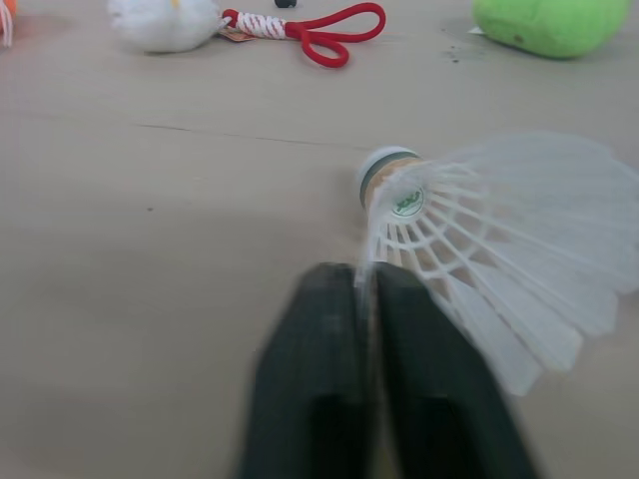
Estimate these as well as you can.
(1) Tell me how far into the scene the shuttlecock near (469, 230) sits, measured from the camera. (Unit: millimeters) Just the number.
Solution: 136
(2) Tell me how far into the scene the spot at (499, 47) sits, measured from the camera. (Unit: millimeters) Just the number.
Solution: 273
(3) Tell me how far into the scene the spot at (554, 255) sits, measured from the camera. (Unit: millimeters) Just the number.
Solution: 124
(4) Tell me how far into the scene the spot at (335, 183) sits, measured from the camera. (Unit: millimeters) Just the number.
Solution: 153
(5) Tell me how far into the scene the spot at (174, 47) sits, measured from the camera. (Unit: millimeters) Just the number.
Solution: 269
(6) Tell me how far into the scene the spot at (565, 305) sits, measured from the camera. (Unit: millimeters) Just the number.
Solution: 111
